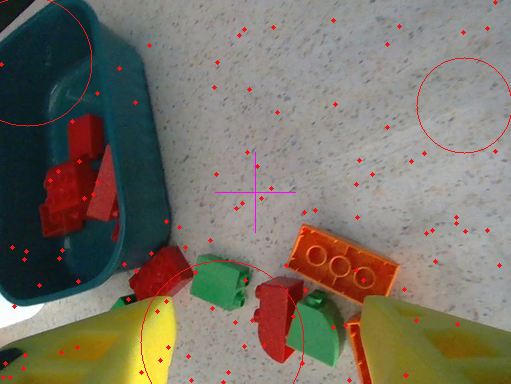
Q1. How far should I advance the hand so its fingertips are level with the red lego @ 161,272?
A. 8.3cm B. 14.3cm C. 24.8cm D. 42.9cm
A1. B

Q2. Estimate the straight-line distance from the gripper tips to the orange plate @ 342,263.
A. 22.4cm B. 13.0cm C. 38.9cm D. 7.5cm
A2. B

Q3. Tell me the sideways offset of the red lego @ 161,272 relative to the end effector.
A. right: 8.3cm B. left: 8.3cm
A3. B

